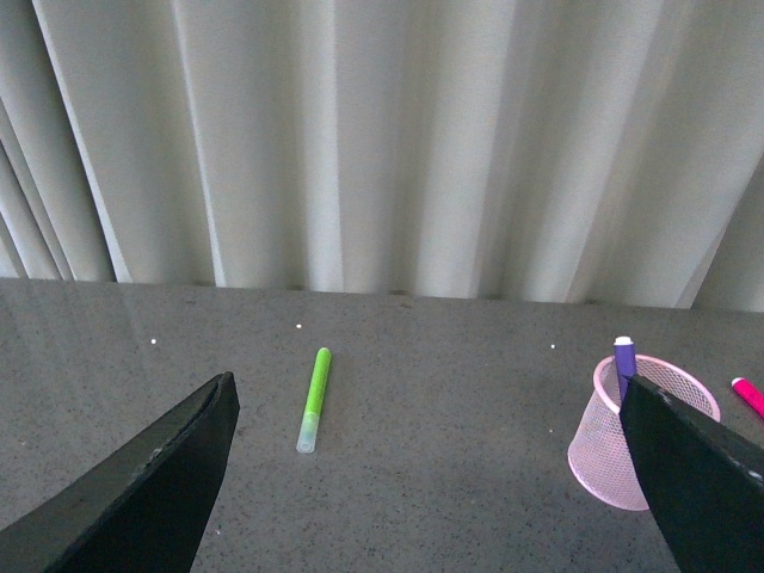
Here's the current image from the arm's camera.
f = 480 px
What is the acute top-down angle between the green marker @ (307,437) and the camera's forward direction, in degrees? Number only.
1

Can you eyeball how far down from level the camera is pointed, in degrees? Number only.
31

